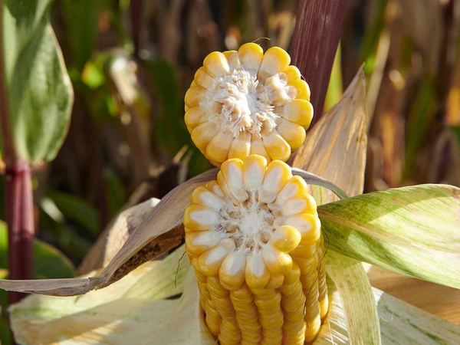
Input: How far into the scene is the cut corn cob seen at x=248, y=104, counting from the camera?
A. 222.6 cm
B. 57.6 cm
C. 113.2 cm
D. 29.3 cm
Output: D
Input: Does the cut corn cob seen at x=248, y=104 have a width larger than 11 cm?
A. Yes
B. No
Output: B
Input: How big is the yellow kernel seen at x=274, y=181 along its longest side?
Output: 1.6 cm
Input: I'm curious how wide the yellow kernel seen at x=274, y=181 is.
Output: 0.7 cm
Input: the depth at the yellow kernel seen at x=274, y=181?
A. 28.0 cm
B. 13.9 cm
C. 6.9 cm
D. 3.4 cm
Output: A
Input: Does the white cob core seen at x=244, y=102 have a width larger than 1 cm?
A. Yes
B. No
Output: A
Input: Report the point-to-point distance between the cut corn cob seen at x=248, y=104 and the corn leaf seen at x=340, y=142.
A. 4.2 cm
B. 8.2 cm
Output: B
